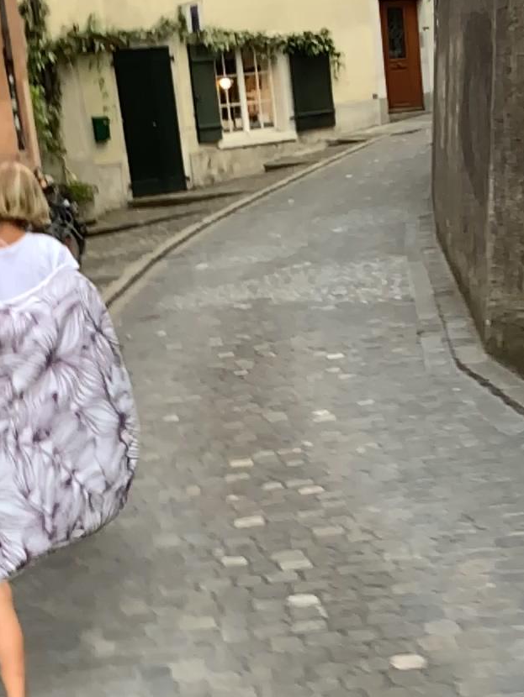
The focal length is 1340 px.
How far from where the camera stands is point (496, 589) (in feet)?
12.4

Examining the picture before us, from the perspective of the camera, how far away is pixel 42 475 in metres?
3.14

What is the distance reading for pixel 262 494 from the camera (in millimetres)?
4846

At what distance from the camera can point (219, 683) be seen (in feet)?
10.9

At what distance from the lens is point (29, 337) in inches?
124

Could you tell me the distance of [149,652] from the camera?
140 inches
